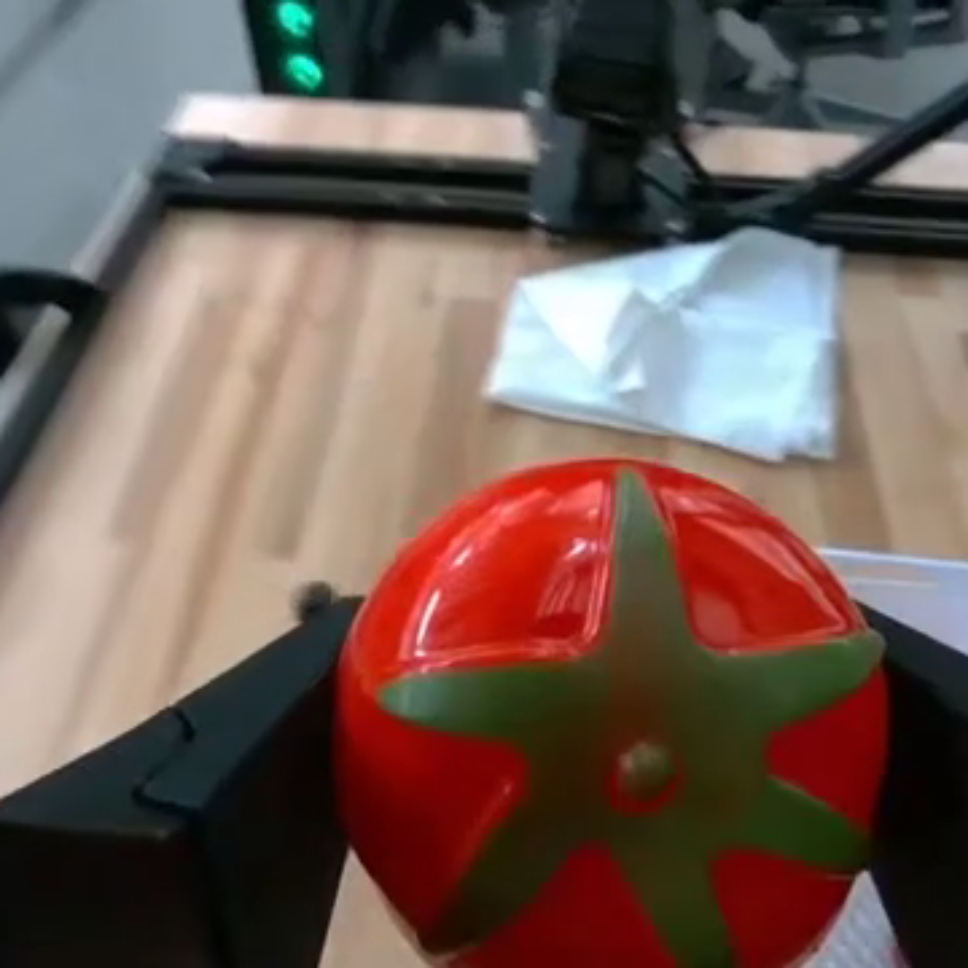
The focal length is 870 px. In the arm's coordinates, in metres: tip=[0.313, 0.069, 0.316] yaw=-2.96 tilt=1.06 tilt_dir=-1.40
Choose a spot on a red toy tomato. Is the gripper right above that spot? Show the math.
Red toy tomato: pixel (611, 711)
Spot straight below the gripper: (610, 643)
Gap right in the picture ≈ -0.004 m
Gap up in the picture ≈ -0.023 m
Picture right, in the arm's axes = (cos(yaw), sin(yaw)) = (cos(-2.96), sin(-2.96)) = (-0.984, -0.181)
Picture up, in the arm's axes = (-sin(yaw), cos(yaw)) = (0.181, -0.984)
Move = gap right · picture right + gap up · picture up = -0.004 · (-0.984, -0.181) + (-0.023) · (0.181, -0.984) = (0.000, 0.023) m
Target = tip + move = (0.313, 0.069) + (0.000, 0.023) = (0.313, 0.092) m
Length of the move = √(0.000² + 0.023²) = 0.023 m
Lined up (within 0.02 m)? 0.023 ≥ 0.02, so no
